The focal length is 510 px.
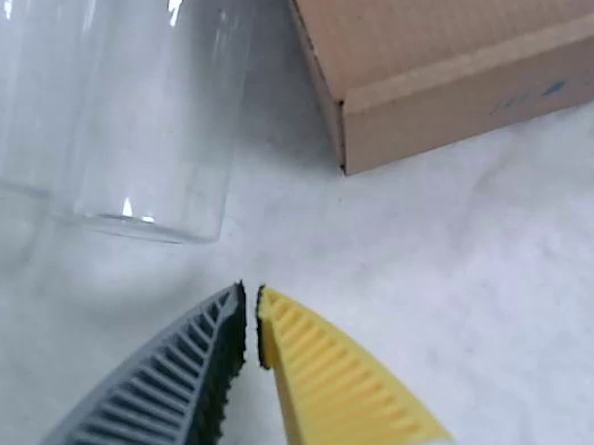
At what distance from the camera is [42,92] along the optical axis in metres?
0.165

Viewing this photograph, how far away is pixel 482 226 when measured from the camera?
14.8 centimetres

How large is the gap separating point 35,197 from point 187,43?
7.0 centimetres

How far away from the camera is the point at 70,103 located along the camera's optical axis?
164 mm

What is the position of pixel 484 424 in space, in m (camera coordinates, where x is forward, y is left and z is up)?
(0.144, -0.052, -0.056)

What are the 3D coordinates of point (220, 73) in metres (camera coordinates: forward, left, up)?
(0.162, 0.025, 0.048)

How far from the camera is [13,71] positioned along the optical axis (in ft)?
0.550

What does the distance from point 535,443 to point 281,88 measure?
0.125 meters

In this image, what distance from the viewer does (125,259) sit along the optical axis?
0.505 feet

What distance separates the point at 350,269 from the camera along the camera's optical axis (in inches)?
5.94

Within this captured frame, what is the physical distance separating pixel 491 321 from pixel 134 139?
121 mm

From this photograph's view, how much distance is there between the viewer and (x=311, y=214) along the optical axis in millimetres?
152

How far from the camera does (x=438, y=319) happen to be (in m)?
0.148

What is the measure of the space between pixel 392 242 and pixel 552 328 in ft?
0.164

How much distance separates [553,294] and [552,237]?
1.6cm

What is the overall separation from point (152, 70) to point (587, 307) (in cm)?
14.9

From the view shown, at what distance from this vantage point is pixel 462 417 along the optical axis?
0.144 metres

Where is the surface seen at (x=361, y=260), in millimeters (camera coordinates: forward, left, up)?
(151, -19, -11)
